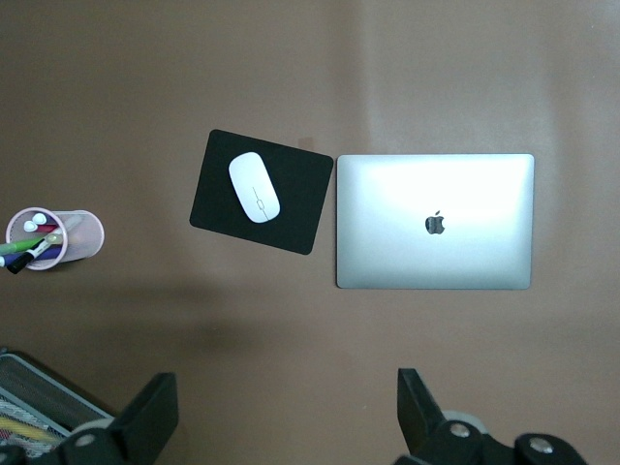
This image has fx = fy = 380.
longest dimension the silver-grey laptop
30.1 centimetres.

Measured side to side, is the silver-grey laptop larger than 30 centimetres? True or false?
False.

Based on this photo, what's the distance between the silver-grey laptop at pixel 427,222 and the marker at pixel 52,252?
56.6 centimetres.

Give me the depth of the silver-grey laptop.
58.6 centimetres.

